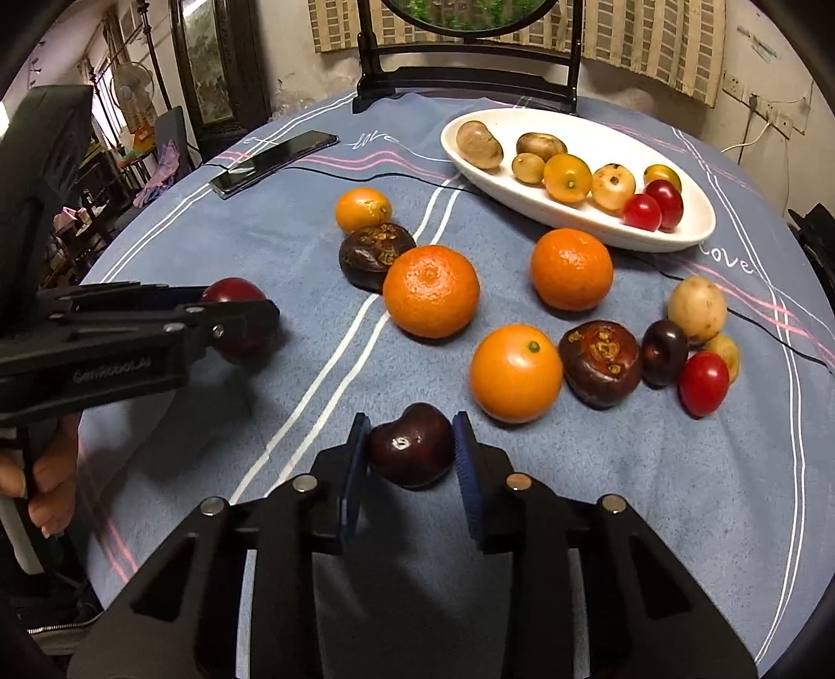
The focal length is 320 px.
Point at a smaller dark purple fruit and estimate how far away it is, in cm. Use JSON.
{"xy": [413, 448], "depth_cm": 10.4}
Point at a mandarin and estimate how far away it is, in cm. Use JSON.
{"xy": [430, 286], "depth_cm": 13.6}
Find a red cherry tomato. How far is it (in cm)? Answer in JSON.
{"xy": [662, 189], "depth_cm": 16.6}
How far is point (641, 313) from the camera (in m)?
0.15
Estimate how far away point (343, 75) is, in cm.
98.5
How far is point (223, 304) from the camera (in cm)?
11.7
